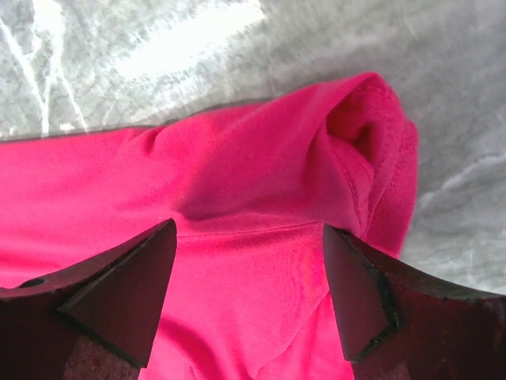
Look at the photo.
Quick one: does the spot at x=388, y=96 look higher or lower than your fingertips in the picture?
higher

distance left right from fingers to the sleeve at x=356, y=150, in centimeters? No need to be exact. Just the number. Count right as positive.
+4

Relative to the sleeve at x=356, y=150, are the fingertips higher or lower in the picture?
lower

